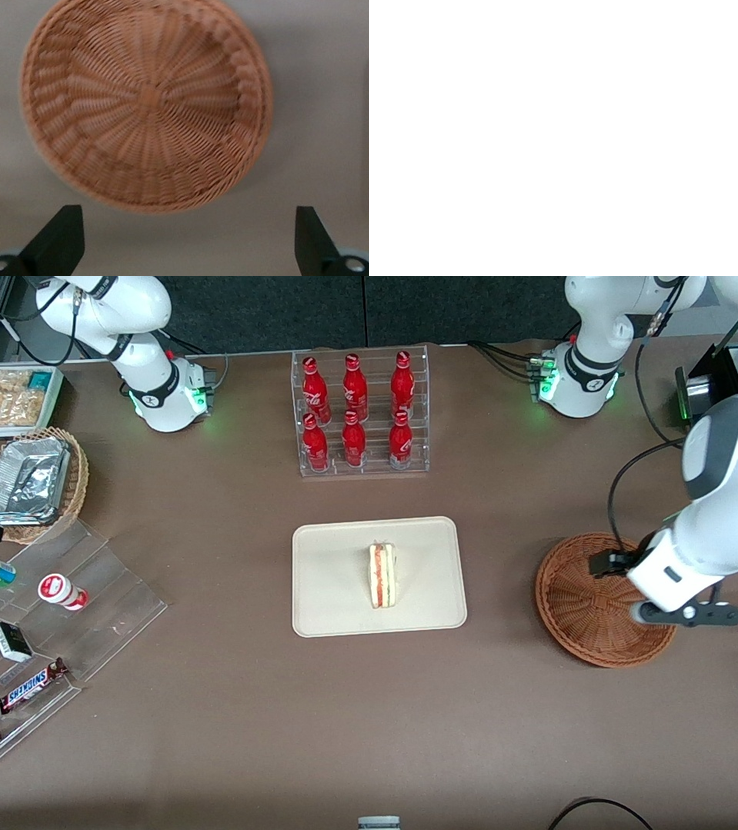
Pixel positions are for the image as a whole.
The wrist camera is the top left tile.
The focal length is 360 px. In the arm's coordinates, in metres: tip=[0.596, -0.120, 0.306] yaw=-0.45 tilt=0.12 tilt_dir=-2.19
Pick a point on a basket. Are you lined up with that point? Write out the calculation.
Basket: at (147, 91)
Where the gripper would land: (212, 72)
Gap right in the picture: about -0.081 m
Gap up in the picture: about -0.025 m
Picture right, in the arm's axes = (cos(yaw), sin(yaw)) = (cos(-0.45), sin(-0.45)) = (0.900, -0.435)
Picture up, in the arm's axes = (-sin(yaw), cos(yaw)) = (0.435, 0.900)
Move = gap right * picture right + gap up * picture up = -0.081 * (0.900, -0.435) + (-0.025) * (0.435, 0.900) = (-0.084, 0.013) m
Goal = tip + move = (0.596, -0.120) + (-0.084, 0.013) = (0.512, -0.107) m
Distance to move = sqrt((-0.084)^2 + 0.013^2) = 0.085 m
Lined up (within 0.02 m)? 0.085 >= 0.02, so no
